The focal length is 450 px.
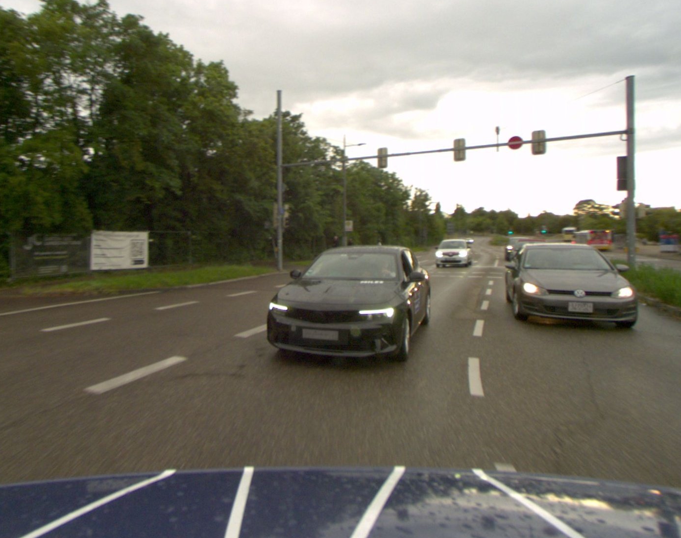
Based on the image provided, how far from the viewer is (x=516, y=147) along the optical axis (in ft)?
68.2

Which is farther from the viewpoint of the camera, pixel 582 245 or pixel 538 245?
pixel 582 245

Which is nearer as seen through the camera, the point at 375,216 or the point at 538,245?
the point at 538,245

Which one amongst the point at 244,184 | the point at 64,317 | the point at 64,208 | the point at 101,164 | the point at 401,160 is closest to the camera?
the point at 64,317

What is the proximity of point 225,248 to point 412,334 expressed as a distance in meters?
22.1

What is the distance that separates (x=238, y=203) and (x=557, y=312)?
851 inches

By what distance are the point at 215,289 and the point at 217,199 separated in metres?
8.88

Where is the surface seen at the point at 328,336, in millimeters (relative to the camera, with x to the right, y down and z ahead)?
(-221, 884, 6014)

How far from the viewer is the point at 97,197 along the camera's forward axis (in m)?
16.6

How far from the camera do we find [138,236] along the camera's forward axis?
1972 centimetres

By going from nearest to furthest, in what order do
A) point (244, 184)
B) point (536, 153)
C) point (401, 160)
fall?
point (536, 153) → point (401, 160) → point (244, 184)

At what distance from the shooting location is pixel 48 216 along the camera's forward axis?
1372 centimetres

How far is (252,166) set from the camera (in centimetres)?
2870

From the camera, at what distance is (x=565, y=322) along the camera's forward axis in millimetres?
8918

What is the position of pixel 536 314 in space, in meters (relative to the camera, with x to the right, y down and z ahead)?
(3.45, 0.82, 9.25)

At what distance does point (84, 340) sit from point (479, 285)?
14868 millimetres

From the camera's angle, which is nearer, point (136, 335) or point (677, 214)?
point (136, 335)

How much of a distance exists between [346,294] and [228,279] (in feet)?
39.5

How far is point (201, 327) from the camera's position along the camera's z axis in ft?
28.2

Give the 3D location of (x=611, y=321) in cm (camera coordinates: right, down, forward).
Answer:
(439, 84, 872)

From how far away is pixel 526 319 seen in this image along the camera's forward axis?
9.17 metres

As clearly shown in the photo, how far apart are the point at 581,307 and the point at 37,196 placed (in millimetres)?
14726

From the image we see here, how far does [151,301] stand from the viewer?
12.3 meters
